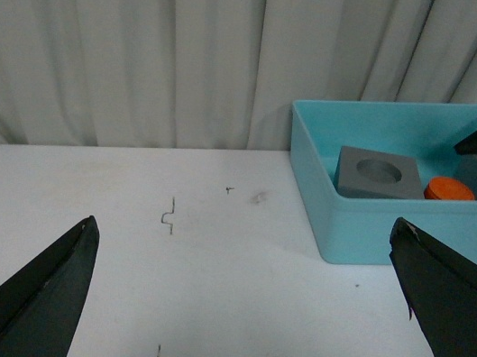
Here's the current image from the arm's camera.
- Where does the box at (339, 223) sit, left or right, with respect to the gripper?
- right
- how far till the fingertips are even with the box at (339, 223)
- 20.4 cm
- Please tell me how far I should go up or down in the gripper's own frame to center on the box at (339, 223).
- down by 18.5 cm
